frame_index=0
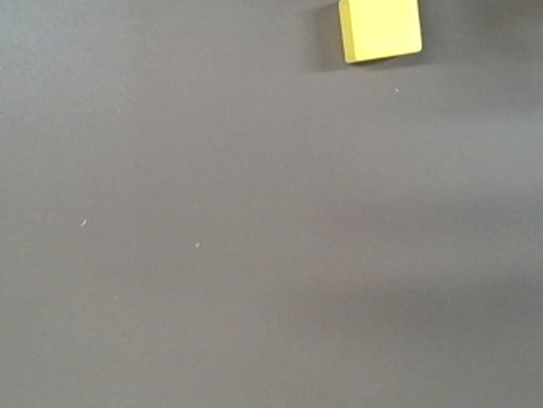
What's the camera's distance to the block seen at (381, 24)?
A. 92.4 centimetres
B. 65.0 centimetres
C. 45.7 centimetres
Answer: C.
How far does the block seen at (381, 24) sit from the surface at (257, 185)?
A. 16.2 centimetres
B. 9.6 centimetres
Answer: A.
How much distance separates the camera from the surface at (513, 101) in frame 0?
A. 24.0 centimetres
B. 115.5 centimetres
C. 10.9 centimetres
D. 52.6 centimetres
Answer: D.
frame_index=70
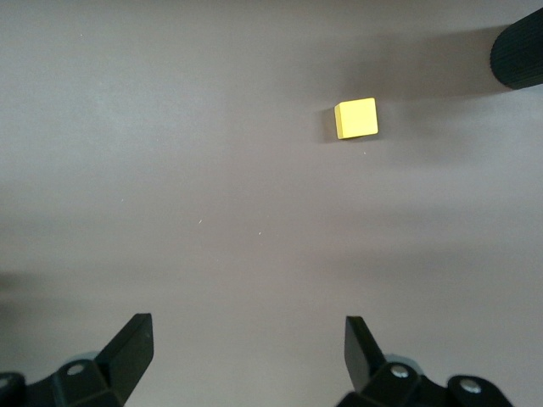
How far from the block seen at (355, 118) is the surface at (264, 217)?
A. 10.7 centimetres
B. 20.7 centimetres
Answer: B.
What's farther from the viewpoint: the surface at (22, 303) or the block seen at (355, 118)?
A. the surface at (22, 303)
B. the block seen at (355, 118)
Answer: A.
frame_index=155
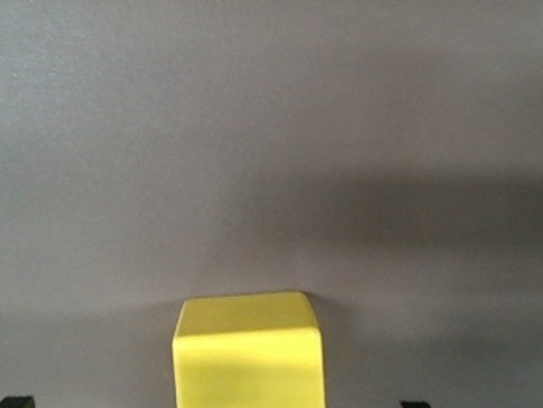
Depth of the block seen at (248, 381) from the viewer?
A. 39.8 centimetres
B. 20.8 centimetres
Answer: B.
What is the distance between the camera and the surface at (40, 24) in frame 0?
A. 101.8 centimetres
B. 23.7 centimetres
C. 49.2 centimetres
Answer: C.
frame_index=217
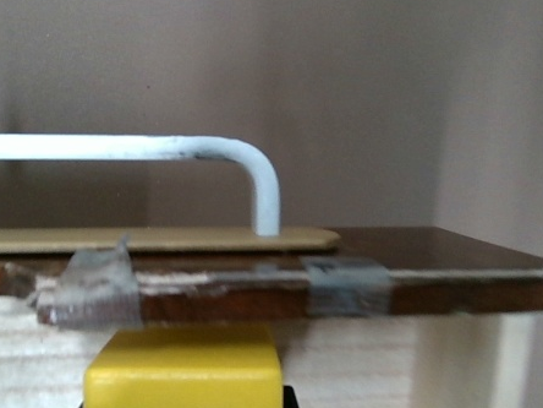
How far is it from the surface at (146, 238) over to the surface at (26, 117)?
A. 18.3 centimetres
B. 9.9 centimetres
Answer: A.
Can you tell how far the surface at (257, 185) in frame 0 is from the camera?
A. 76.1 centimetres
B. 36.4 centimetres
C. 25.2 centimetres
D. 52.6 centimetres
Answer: D.
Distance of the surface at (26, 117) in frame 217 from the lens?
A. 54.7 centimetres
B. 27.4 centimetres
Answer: B.
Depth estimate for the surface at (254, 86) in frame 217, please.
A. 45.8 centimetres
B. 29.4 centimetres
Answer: B.
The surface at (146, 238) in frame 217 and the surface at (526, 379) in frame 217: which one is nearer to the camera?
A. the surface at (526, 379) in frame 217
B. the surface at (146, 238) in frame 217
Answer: B.
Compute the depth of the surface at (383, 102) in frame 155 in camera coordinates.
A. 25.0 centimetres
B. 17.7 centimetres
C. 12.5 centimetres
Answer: A.
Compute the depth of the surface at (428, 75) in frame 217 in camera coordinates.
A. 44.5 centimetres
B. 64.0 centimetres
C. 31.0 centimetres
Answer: C.
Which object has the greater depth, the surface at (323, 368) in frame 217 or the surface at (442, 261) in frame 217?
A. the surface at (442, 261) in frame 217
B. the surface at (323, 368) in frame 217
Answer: B.
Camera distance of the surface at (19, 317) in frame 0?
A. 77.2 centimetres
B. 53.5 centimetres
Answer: B.
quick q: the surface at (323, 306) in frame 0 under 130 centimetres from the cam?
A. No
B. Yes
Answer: B.
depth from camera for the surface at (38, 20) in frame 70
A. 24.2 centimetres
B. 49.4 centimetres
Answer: B.
